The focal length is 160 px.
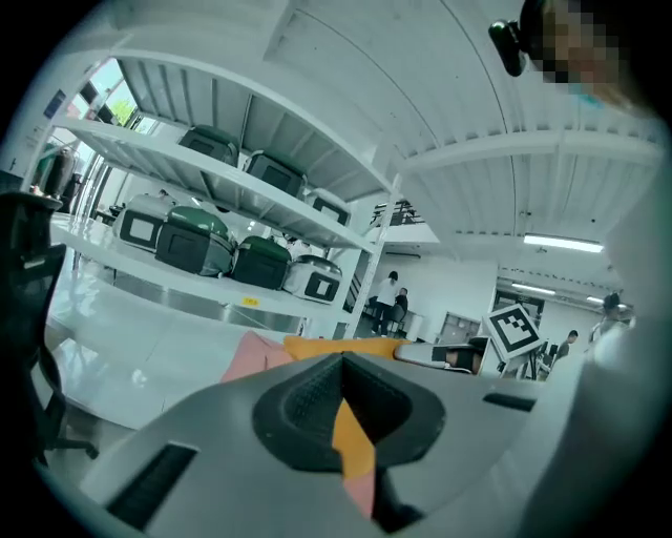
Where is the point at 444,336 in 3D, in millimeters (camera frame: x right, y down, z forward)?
(2633, 1633, 3337)

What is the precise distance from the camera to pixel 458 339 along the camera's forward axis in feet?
10.120

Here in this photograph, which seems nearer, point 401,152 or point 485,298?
point 401,152

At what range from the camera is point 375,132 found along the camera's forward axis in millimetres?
1391

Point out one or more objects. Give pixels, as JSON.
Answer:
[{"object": "pillow", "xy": [326, 344]}]

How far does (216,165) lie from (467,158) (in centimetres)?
196.5

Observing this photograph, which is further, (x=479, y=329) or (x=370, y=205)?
(x=479, y=329)

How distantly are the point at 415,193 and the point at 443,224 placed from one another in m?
1.059

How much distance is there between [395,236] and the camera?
13.060 ft

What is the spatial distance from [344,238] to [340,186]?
58.5cm

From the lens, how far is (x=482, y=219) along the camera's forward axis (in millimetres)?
2044

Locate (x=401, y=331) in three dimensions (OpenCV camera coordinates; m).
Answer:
(1.747, 1.676, 4.059)

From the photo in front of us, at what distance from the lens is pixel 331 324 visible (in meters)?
1.362

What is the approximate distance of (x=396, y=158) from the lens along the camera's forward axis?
1.641m

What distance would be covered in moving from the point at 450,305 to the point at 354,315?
3795 mm

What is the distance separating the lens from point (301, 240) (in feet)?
4.099

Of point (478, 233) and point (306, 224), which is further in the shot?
point (478, 233)

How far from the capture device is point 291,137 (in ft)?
2.391
